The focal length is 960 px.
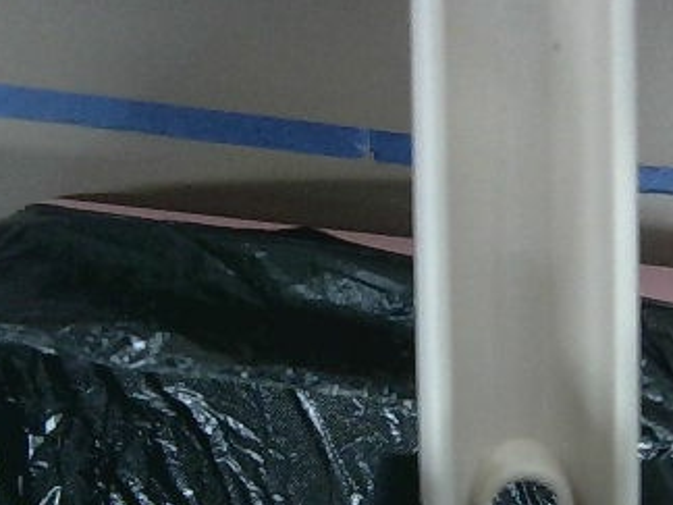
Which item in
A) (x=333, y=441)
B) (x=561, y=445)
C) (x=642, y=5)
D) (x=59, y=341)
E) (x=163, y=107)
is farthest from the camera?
(x=333, y=441)

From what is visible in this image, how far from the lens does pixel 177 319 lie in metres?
0.221

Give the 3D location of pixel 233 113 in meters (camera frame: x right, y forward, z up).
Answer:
(-0.029, 0.281, 0.040)

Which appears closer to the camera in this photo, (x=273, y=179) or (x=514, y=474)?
(x=514, y=474)

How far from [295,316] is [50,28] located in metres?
0.117

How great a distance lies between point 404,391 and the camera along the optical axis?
0.688 ft

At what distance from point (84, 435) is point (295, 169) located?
115 millimetres

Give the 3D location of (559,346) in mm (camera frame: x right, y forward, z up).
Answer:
(33, 137, -14)

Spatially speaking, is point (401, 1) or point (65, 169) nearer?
point (401, 1)

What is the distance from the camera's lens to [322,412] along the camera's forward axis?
1.012 feet

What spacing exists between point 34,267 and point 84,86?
7.0 cm

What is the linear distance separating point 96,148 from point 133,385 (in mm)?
77

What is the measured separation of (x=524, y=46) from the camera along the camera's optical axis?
0.137 meters

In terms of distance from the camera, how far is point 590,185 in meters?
0.135

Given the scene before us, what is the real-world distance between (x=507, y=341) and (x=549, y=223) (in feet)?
0.060

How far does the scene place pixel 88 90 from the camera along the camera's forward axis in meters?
0.283

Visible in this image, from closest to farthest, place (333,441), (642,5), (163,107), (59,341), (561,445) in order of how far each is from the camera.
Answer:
(561,445), (59,341), (642,5), (163,107), (333,441)

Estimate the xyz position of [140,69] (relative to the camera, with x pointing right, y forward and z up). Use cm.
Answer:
(-5.4, 28.0, 5.1)

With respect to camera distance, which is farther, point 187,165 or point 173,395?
point 173,395

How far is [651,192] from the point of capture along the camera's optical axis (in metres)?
0.276

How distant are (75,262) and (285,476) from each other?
0.116 m

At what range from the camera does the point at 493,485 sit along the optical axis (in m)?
0.138

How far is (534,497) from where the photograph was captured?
5.92 inches
